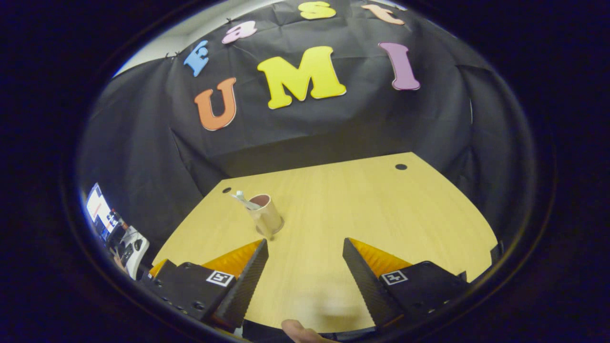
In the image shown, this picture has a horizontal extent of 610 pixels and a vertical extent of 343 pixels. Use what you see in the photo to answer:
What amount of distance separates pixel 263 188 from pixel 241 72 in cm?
66.0

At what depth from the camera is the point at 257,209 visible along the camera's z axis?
14.97 inches

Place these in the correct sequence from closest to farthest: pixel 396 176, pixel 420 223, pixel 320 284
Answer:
1. pixel 320 284
2. pixel 420 223
3. pixel 396 176

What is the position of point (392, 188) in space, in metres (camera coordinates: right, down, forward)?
(0.301, 0.053, 0.473)

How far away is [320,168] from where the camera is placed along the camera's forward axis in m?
0.743

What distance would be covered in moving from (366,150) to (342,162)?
0.446 ft

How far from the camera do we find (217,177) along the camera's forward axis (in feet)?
2.770

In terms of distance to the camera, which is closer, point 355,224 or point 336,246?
point 336,246

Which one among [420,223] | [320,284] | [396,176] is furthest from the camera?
[396,176]

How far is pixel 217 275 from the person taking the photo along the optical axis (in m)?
0.063

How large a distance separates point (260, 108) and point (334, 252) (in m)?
0.691

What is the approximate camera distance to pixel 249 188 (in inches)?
27.81

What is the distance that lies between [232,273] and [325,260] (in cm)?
28.7

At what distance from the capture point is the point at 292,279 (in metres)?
0.267

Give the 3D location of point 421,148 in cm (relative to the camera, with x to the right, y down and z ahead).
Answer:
(55.8, -15.0, 57.8)

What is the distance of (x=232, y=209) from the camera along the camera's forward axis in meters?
0.572

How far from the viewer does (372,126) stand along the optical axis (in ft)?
1.948

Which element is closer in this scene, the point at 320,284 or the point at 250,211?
the point at 320,284

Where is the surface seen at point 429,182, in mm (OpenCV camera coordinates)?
(460, 28, 437)

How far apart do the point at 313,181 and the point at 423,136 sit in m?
0.580

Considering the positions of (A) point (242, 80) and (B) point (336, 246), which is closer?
(B) point (336, 246)

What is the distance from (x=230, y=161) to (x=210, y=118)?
0.300 metres

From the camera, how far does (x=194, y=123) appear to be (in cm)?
60.5
